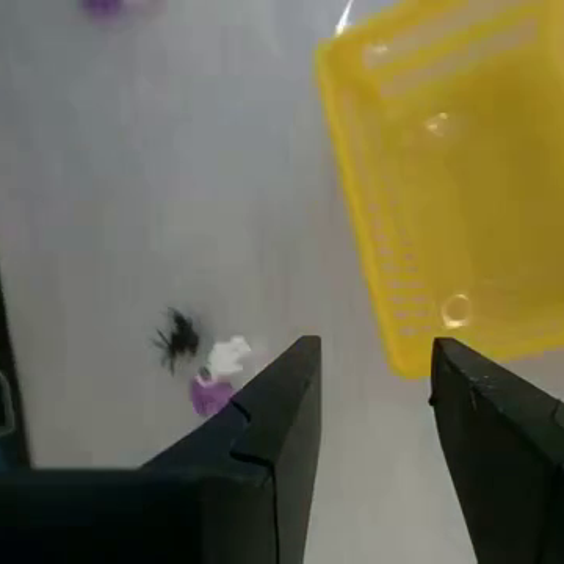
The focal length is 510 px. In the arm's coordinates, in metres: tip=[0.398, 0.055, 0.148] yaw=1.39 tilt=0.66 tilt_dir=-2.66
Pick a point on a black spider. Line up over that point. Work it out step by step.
Black spider: pixel (176, 332)
Where the gripper would land: (495, 359)
Error right in the image ≈ -0.185 m
Error up in the image ≈ 0.014 m
Image right, in the arm's axes = (cos(yaw), sin(yaw)) = (cos(1.39), sin(1.39)) = (0.180, 0.984)
Image up, in the arm's axes = (-sin(yaw), cos(yaw)) = (-0.984, 0.180)
Move = error right × image right + error up × image up = -0.185 × (0.180, 0.984) + 0.014 × (-0.984, 0.180) = (-0.047, -0.180) m
New position = tip + move = (0.398, 0.055) + (-0.047, -0.180) = (0.351, -0.125) m
Distance to move = √((-0.047)² + (-0.180)²) = 0.186 m
Already lined up (within 0.02 m)? 0.186 ≥ 0.02, so no
